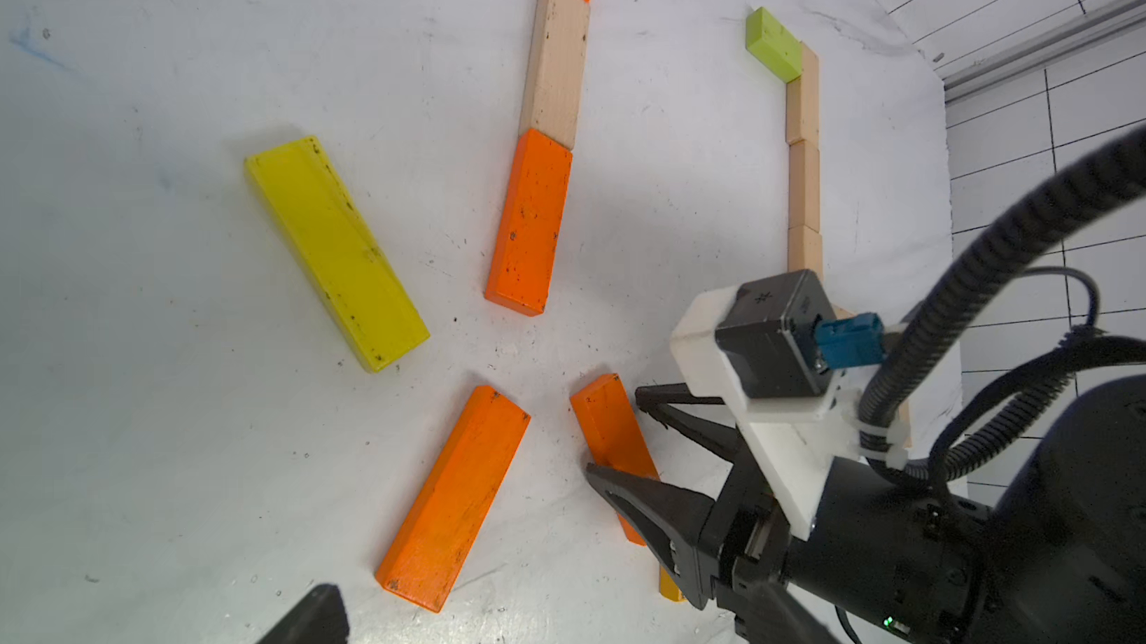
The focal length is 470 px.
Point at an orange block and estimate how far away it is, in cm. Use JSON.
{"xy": [537, 183], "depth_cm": 24.6}
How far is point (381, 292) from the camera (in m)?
0.195
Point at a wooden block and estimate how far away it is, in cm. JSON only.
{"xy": [341, 258], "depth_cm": 18.7}
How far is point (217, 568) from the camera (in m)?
0.168
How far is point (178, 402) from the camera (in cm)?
16.6
